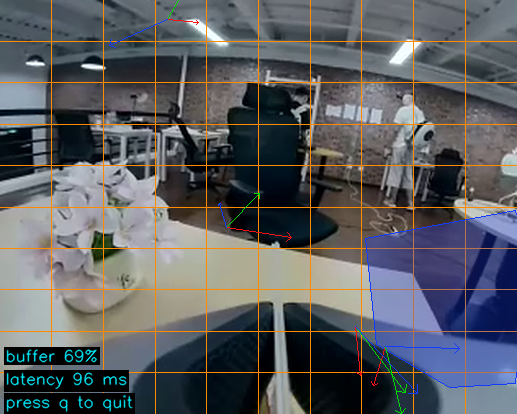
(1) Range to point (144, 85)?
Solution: Somewhere near 4.39 meters.
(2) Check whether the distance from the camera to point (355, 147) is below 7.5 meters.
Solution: Yes
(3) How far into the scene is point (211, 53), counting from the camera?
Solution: About 4.13 meters from the camera.
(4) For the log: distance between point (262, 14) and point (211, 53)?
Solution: It comes to 1.41 meters.
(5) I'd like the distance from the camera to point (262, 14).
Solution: 3.09 meters, roughly.
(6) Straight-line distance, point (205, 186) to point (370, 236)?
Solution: The distance is about 2.15 meters.
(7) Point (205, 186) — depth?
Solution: Its depth is about 3.30 meters.
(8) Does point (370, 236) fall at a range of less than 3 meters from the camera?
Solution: Yes
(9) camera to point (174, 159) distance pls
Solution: Point (174, 159) sits about 4.21 meters away.
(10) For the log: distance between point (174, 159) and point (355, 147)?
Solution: Roughly 3.34 meters in a straight line.
